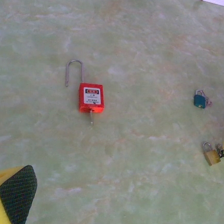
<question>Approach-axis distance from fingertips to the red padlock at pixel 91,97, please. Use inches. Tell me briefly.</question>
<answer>8.8 inches along the approach axis.</answer>
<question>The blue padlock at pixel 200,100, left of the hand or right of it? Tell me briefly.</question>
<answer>From what I can see, right.</answer>
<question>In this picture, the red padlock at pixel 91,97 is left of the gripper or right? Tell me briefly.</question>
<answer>I'd say left.</answer>
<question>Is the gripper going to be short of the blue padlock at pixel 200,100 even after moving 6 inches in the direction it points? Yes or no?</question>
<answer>yes</answer>
